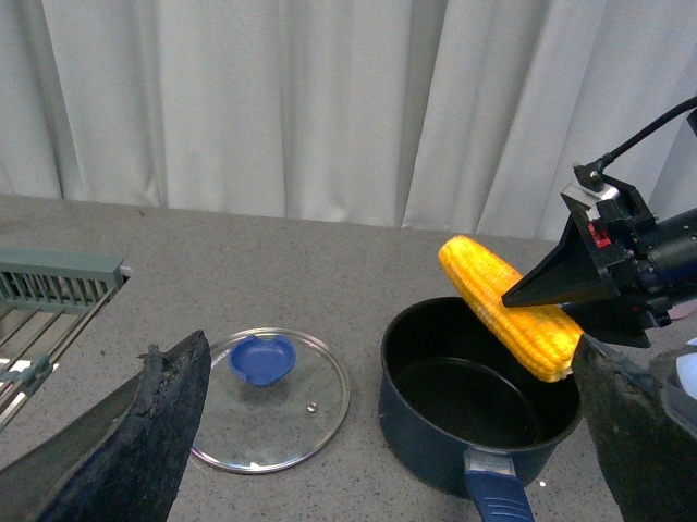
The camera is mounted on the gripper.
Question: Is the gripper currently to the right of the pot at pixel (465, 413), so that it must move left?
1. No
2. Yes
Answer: 1. No

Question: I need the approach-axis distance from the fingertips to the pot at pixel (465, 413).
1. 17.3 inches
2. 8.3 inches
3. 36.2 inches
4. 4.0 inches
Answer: 2. 8.3 inches

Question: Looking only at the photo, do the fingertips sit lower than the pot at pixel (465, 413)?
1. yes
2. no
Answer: 2. no

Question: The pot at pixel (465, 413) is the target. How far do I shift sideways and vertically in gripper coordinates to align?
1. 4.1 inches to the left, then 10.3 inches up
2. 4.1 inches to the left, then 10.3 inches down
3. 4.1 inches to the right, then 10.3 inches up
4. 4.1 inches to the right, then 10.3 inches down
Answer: 4. 4.1 inches to the right, then 10.3 inches down

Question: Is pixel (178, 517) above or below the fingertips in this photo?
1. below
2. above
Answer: 1. below

